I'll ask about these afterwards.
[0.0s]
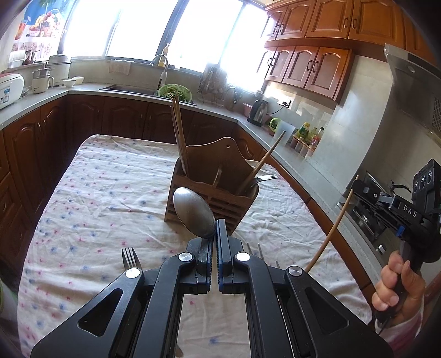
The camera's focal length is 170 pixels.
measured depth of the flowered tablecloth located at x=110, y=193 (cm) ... 33
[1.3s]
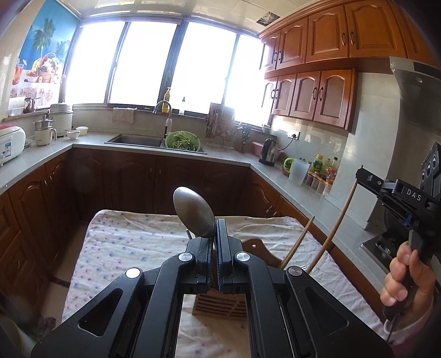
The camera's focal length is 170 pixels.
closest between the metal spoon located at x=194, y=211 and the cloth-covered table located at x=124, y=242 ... metal spoon
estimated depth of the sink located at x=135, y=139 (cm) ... 140
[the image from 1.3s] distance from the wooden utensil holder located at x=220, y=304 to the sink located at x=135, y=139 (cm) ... 148
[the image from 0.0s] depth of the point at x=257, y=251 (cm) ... 34
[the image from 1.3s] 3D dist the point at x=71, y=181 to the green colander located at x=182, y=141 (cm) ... 100
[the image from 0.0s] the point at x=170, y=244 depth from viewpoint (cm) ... 29
